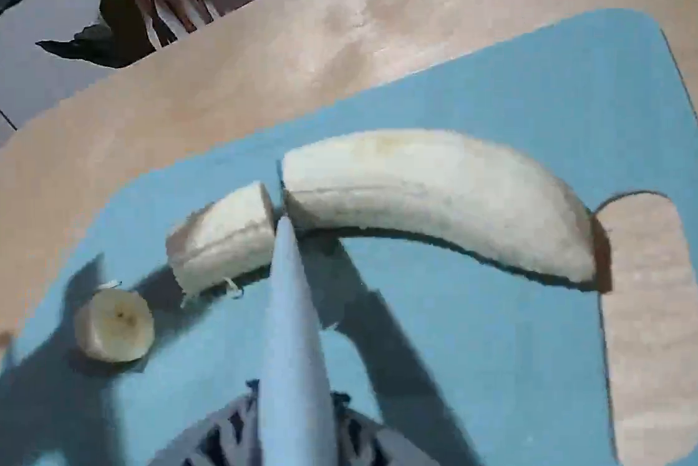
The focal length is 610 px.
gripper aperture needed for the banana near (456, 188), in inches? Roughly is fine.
1 in

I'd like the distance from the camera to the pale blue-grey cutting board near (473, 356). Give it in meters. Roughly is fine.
0.14 m

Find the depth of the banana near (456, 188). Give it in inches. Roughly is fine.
6 in

